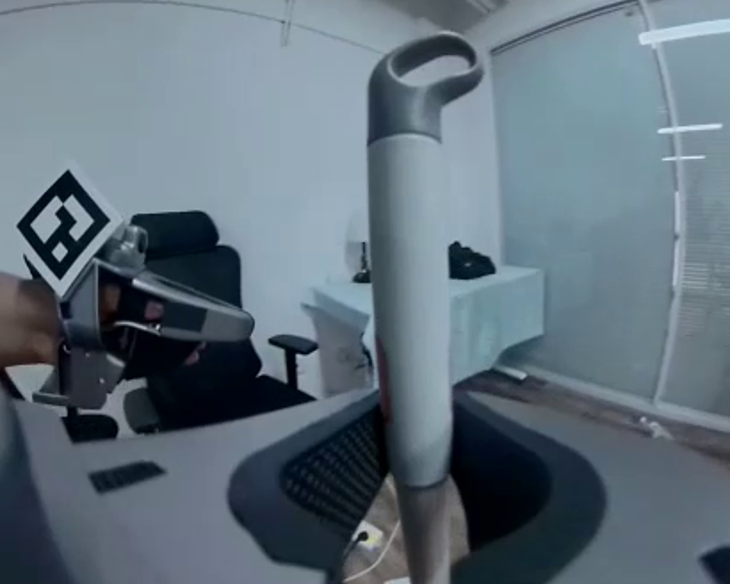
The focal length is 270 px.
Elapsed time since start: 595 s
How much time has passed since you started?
595 seconds
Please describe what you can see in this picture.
An office-like room with a light grey upright pole in the foreground, a hand holding a gripper device on the left, a black office chair, and a cloth-covered table near frosted glass panels.
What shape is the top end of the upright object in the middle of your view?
It is a rounded loop with an oval opening.
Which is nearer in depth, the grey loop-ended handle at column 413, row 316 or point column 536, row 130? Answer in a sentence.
The closer one is the grey loop-ended handle at column 413, row 316.
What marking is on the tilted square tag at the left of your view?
A black and white blocky marker pattern.
